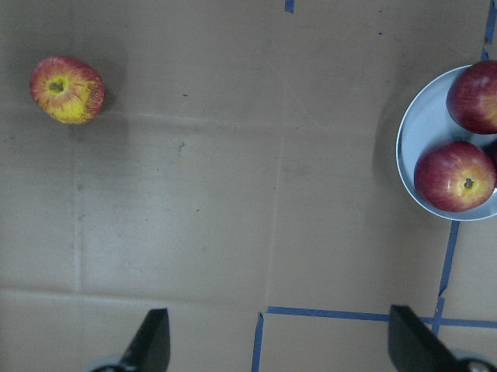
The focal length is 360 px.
Where, right or left, would the apple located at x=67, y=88 be in a left-right mirrored copy of the picture? right
Suppose a fan blew on the apple from the side that faces away from the centre of the picture. Which way would it get pushed, right or left? right
